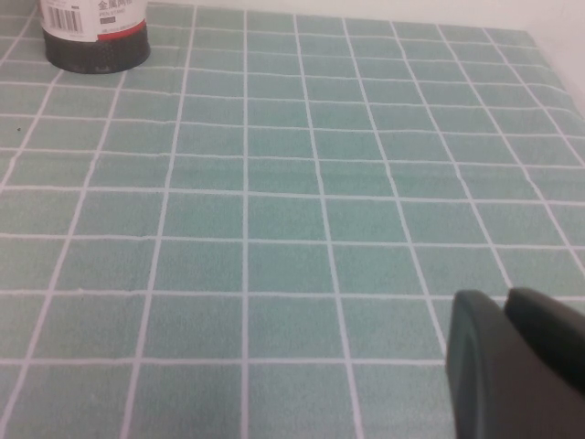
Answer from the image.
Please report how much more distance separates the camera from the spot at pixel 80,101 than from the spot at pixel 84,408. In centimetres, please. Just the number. 16.2
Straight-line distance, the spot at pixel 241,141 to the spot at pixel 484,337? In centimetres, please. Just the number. 26.7
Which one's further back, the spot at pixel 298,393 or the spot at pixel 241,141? spot at pixel 241,141
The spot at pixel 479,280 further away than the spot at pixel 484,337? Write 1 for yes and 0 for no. 1
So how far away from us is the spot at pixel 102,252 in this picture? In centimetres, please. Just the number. 26.5
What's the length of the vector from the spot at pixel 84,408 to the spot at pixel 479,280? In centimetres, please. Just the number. 18.7
